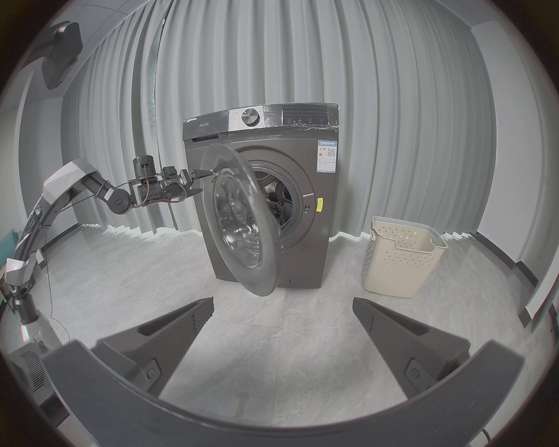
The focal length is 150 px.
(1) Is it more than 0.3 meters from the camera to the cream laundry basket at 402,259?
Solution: yes
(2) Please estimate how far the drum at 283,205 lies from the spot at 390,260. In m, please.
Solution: 0.576 meters
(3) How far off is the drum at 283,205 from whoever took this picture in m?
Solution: 0.723 meters
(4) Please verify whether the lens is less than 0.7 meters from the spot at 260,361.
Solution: yes
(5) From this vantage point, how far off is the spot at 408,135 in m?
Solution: 0.818 meters
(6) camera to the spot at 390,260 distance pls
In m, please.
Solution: 0.598 meters
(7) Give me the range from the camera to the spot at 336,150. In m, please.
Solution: 0.467 meters
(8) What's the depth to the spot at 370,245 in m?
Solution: 0.725 meters
